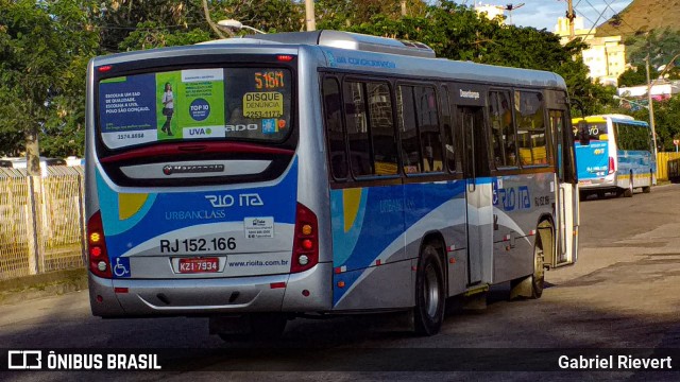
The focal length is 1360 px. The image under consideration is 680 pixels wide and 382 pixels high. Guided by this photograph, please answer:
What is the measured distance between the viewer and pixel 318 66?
1122 cm

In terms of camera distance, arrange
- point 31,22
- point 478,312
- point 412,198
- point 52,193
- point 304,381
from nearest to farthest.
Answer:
point 304,381 < point 412,198 < point 478,312 < point 52,193 < point 31,22

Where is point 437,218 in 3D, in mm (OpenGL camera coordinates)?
(962, -268, -13438)

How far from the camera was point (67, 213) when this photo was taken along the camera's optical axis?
23594 millimetres

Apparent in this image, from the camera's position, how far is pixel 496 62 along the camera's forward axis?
183 ft

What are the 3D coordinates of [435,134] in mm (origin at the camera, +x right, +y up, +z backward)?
(957, 572, -13656)

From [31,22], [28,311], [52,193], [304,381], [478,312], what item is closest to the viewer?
[304,381]

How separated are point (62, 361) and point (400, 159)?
11.7 feet

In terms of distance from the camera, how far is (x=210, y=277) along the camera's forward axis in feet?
36.0

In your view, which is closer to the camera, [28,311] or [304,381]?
[304,381]

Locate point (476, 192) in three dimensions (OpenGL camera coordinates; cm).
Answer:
(148, -2, -1473)

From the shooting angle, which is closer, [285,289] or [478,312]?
[285,289]

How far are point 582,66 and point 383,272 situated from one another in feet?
175

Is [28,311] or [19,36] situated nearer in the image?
[28,311]

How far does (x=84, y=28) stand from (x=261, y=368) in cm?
4972

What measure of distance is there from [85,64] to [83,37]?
3.67 m

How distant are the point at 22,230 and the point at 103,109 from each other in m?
10.8

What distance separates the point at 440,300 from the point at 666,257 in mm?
10306

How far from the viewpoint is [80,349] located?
508 inches

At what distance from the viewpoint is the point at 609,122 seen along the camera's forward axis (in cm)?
5400

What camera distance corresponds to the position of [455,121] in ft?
47.0

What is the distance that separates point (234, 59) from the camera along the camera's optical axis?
36.4 feet

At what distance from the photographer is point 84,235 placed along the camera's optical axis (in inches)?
952
